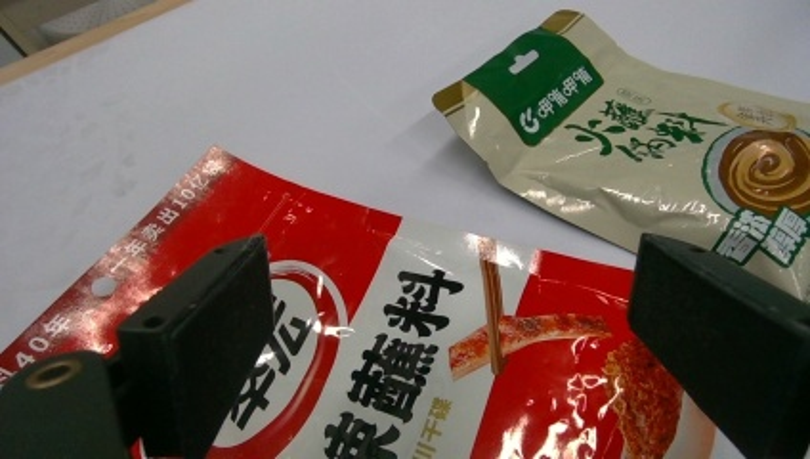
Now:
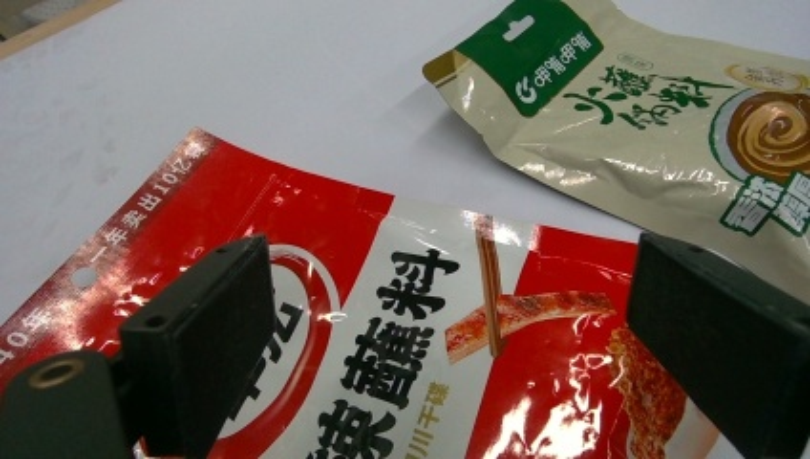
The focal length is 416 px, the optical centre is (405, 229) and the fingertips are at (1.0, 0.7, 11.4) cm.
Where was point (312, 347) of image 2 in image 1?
[320, 360]
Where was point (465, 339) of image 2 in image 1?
[468, 357]
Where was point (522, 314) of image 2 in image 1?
[523, 334]
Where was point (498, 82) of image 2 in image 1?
[503, 113]
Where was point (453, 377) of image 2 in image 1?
[456, 393]
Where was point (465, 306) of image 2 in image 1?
[468, 326]
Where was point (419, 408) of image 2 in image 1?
[422, 422]
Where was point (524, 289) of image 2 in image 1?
[525, 311]
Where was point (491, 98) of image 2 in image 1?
[497, 127]
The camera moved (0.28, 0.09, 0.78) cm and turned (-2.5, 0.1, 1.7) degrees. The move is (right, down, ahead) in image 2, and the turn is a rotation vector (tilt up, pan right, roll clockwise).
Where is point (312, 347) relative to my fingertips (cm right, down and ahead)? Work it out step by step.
Same point in image 1: (320, 360)
Lens distortion: small
Corrected for the turn = (320, 360) rotated by (2.5, -0.1, -1.7) degrees = (324, 343)
Disparity in x = 324 − 312 = 12 px
Pixels from centre = 324 − 405 = -81 px
Depth = (focal length × move right − pixels from centre × move ahead) ÷ disparity = (416 × 0.28 − (-81) × 0.78) ÷ 12 = (116.48 − (-63.18)) ÷ 12 = 179.66 ÷ 12 = 15.0 cm
Right of the camera = (x − centre x) × depth ÷ focal length = (312 − 405) × 15.0 ÷ 416 = -3.4 cm
Down from the camera = (y − centre y) × depth ÷ focal length = (347 − 229) × 15.0 ÷ 416 = 4.3 cm
From the fingertips = (right, down, depth) − fingertips = (-3.4, 4.3, 15.0) − (1.0, 0.7, 11.4) = (-4.4, 3.6, 3.6) cm
Would closing now pinch that exact spot? no
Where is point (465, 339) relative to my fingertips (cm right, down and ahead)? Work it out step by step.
Same point in image 1: (468, 357)
Lens distortion: small
Corrected for the turn = (468, 357) rotated by (2.5, -0.1, -1.7) degrees = (470, 335)
Disparity in x = 470 − 465 = 5 px, too small to triangulate
Estimated depth ≈ 12.8 cm
Right of the camera = (x − centre x) × depth ÷ focal length = (465 − 405) × 12.8 ÷ 416 = 1.8 cm
Down from the camera = (y − centre y) × depth ÷ focal length = (339 − 229) × 12.8 ÷ 416 = 3.4 cm
From the fingertips = (right, down, depth) − fingertips = (1.8, 3.4, 12.8) − (1.0, 0.7, 11.4) = (0.8, 2.7, 1.4) cm
Would closing now pinch that exact spot? no
